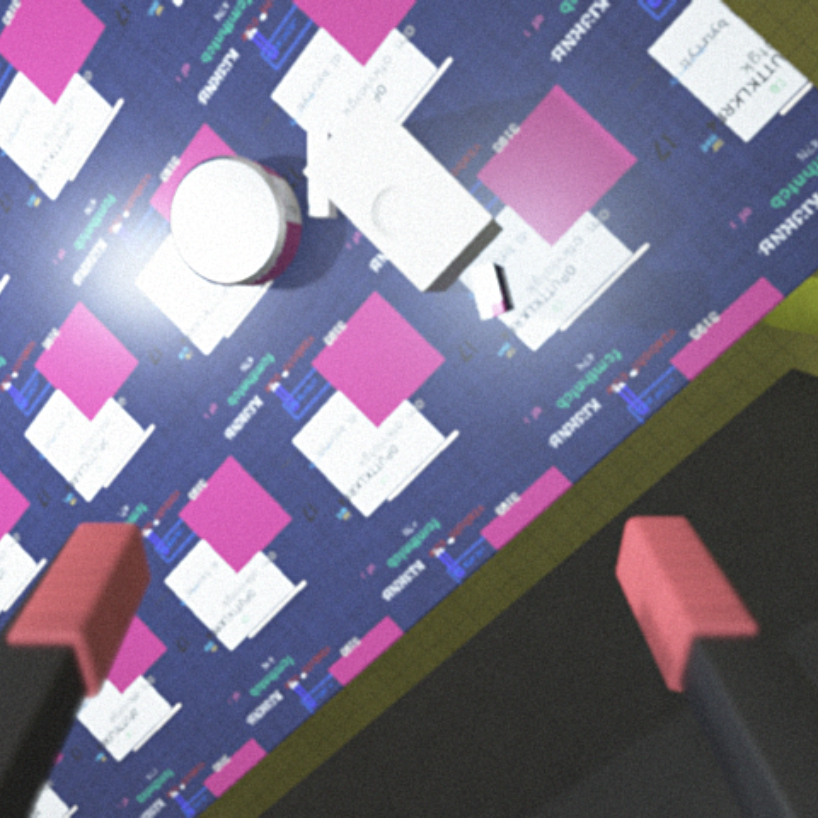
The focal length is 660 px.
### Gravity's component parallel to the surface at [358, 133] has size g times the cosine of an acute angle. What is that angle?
90°

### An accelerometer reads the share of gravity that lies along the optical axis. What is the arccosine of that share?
17°

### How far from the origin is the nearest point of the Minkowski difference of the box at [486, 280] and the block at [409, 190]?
1.0 centimetres

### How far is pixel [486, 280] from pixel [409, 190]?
6.6 centimetres

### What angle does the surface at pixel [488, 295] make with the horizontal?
1°

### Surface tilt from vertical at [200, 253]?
90°

